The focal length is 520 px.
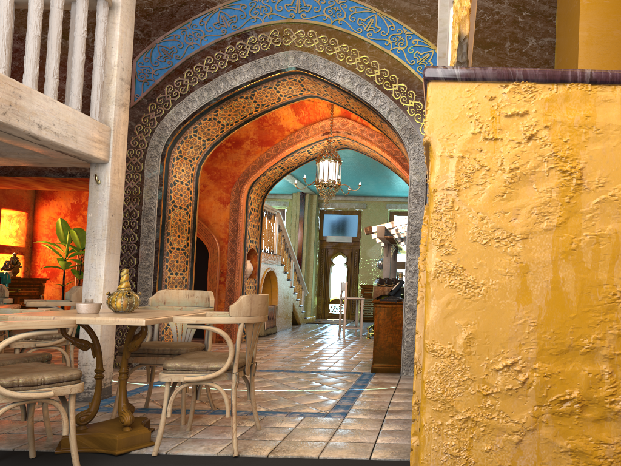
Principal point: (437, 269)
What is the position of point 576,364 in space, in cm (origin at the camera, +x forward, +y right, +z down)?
(164, 46, 30)

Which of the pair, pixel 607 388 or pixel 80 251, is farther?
pixel 80 251

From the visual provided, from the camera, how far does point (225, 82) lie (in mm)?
7438

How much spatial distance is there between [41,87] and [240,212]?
384 cm

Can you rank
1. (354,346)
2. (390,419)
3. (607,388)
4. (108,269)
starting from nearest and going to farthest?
(607,388) → (390,419) → (108,269) → (354,346)

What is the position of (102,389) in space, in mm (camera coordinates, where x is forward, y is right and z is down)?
(5389, -3445, 1243)

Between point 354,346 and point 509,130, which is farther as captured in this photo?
point 354,346

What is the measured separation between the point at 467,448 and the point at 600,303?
24.4 inches

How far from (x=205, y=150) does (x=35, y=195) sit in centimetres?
508

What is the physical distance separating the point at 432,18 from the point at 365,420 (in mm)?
5810

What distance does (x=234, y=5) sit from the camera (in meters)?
7.57

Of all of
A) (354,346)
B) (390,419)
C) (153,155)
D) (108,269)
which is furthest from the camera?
(354,346)

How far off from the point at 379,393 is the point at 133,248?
437 centimetres

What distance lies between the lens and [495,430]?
163 cm

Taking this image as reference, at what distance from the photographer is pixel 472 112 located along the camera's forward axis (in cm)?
167

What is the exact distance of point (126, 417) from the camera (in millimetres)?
3874

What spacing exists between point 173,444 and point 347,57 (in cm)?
574

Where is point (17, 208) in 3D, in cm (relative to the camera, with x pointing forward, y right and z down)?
(1031, -835, -123)

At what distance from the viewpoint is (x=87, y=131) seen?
5024mm

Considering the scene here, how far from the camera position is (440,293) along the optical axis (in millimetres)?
1648

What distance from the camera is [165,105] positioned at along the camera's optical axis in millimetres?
7544

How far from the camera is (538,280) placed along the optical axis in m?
1.65

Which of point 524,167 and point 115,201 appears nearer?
point 524,167
